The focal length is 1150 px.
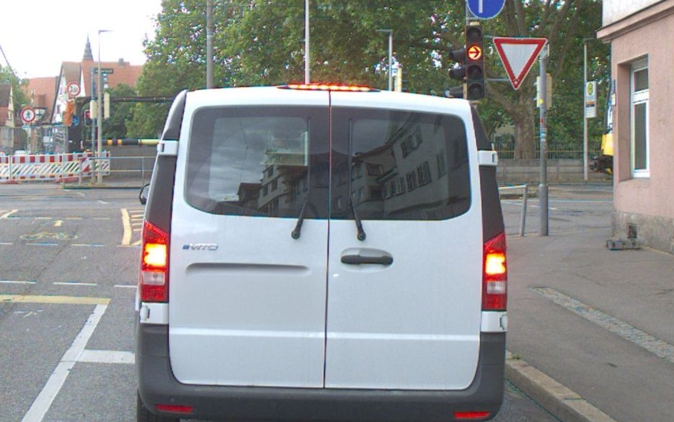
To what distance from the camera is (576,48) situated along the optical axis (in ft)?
167

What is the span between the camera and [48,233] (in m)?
19.5

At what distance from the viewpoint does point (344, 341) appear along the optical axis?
5.45 m

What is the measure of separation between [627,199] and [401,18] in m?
24.6

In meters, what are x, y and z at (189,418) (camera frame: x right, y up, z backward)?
(-0.69, -0.92, -5.35)

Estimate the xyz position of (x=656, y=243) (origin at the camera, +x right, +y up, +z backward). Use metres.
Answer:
(4.78, -0.46, -17.64)

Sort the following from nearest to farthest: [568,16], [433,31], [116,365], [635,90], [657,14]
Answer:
1. [116,365]
2. [657,14]
3. [635,90]
4. [433,31]
5. [568,16]

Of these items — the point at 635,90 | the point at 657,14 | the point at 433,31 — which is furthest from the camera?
the point at 433,31

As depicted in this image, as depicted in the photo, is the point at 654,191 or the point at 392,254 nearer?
the point at 392,254

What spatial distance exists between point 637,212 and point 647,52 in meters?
2.41

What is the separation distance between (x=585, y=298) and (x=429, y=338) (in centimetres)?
733

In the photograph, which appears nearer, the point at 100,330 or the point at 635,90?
the point at 100,330

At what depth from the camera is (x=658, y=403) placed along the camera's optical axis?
729 centimetres

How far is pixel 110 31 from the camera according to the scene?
1565 inches

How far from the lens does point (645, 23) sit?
58.4ft

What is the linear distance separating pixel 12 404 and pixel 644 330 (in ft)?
19.3

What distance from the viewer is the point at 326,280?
5459mm

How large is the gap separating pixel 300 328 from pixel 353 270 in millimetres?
365

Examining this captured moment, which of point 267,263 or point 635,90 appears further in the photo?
point 635,90

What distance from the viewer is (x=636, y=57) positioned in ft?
60.3

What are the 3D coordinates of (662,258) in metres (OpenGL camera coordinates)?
(4.45, -0.61, -16.14)

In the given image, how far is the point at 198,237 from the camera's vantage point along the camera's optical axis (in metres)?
5.40

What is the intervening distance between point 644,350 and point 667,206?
326 inches
